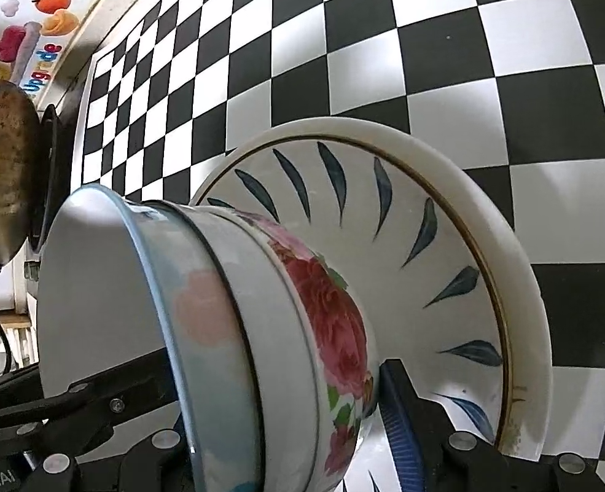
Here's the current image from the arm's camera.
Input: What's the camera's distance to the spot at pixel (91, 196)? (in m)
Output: 0.088 m
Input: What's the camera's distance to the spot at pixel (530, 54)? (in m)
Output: 0.116 m
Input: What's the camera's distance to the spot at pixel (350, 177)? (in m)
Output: 0.135 m
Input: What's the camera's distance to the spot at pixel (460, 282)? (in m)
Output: 0.105 m
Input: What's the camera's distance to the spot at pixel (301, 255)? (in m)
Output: 0.106 m
